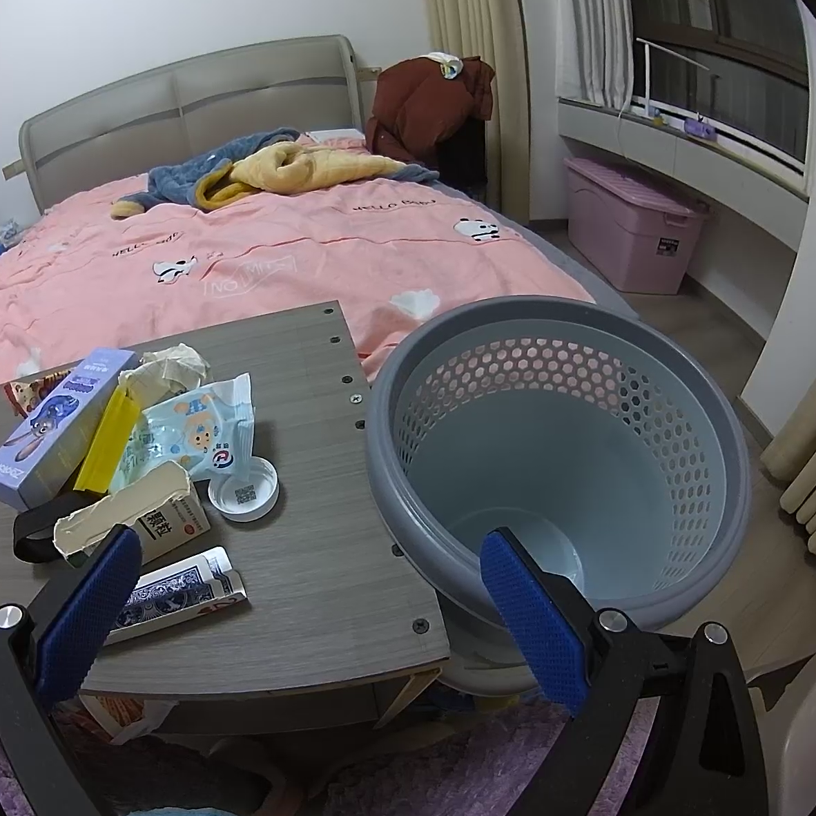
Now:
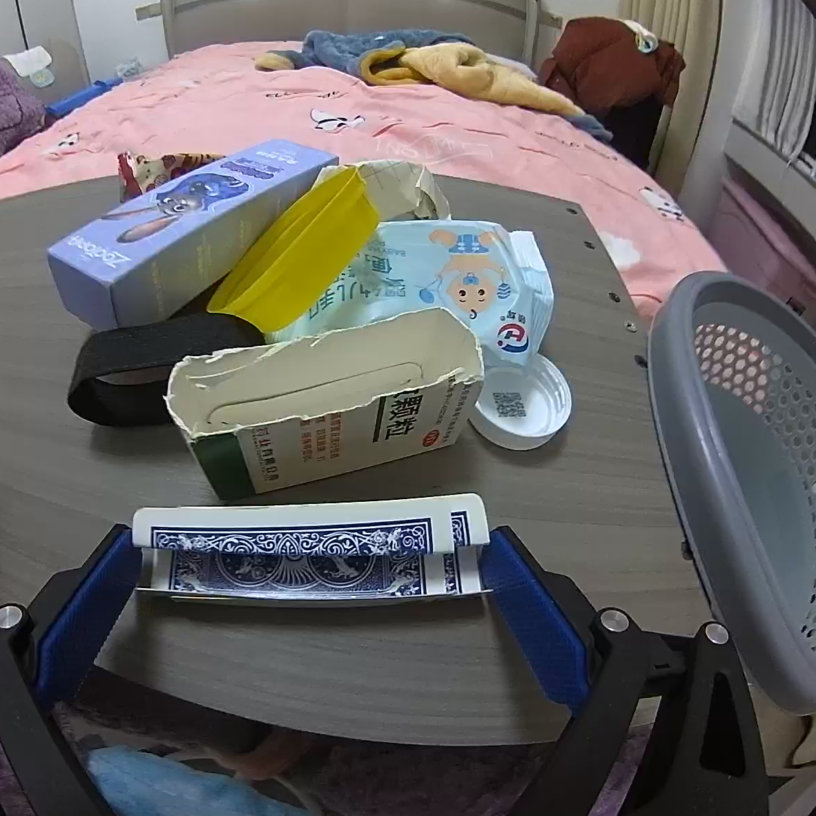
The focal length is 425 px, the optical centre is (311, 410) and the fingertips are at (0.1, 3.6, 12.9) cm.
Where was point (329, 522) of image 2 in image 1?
[149, 582]
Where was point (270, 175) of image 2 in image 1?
[92, 387]
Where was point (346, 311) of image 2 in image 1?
[135, 471]
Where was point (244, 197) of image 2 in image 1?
[77, 411]
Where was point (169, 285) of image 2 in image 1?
[49, 478]
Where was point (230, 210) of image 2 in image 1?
[71, 423]
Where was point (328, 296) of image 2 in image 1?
[126, 465]
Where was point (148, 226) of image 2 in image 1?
[29, 447]
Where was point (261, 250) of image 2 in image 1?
[98, 439]
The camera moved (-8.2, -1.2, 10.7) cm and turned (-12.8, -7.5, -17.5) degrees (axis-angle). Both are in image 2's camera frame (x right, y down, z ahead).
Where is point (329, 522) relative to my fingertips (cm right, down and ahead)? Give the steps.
Same point in image 1: (149, 582)
Lens distortion: too large to triangulate
Depth by eye ≈ 10.3 cm
Right of the camera = (x - centre x) × depth / focal length = (329 - 311) × 10.3 / 425 = 0.4 cm
Down from the camera = (y - centre y) × depth / focal length = (522 - 410) × 10.3 / 425 = 2.7 cm
Offset = (right, down, depth) - fingertips = (0.4, 2.7, 10.3) - (0.1, 3.6, 12.9) = (0.3, -0.9, -2.6) cm
Is that point where the fingertips would close? maybe
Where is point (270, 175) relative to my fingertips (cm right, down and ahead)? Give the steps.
Same point in image 1: (92, 387)
Lens distortion: too large to triangulate
Depth by eye ≈ 17.2 cm
Right of the camera ≈ -1.9 cm
Down from the camera ≈ -10.7 cm
Offset = (right, down, depth) - fingertips = (-1.9, -10.7, 17.2) - (0.1, 3.6, 12.9) = (-2.0, -14.3, 4.3) cm
Is that point where the fingertips would close? no
